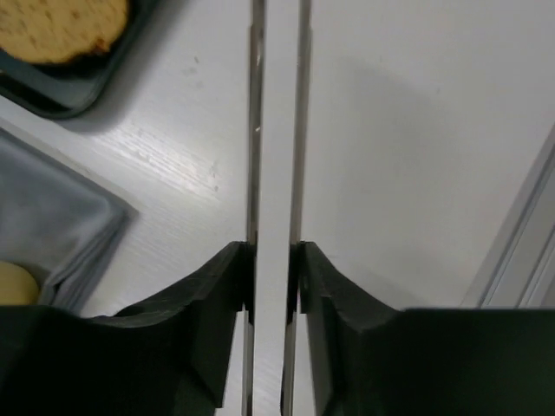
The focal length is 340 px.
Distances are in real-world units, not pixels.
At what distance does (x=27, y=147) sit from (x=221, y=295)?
0.869ft

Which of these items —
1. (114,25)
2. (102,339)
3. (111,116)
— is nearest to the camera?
(102,339)

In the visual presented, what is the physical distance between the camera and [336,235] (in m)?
0.280

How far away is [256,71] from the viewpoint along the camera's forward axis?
28.7 cm

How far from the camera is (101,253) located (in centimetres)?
27.6

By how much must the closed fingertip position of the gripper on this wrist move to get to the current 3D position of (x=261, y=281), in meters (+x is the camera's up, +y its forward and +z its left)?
(-0.043, 0.129, 0.014)

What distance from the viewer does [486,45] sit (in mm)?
287

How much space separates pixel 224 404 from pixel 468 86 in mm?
333

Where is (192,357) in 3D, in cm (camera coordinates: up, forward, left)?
(-3.5, 7.9, 2.1)

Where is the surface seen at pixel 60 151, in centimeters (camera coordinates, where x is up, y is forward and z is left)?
(4.6, 28.7, 19.2)

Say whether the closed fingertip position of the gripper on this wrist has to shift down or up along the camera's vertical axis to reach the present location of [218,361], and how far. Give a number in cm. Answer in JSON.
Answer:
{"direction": "down", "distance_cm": 3.1}

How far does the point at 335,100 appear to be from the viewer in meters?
0.286

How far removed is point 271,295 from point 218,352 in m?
0.172

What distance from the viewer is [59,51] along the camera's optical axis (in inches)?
10.52

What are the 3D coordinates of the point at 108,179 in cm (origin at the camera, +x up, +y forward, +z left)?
(2.2, 28.5, 14.9)

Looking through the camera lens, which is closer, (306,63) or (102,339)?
(102,339)

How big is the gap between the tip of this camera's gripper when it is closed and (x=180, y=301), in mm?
69

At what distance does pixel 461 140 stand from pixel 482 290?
0.125 meters

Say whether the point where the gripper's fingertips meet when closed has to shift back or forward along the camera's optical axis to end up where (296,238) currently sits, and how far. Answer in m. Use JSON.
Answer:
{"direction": "forward", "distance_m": 0.130}

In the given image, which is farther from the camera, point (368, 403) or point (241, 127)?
point (241, 127)

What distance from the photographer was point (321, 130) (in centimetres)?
28.5

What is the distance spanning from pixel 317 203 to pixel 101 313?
0.660 ft

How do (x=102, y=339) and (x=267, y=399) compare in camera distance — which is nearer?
(x=102, y=339)

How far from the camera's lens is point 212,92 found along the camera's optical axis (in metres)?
0.288

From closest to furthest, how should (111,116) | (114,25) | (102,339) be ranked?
(102,339), (114,25), (111,116)

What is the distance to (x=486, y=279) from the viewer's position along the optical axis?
0.908 ft

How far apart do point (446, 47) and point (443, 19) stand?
25 millimetres
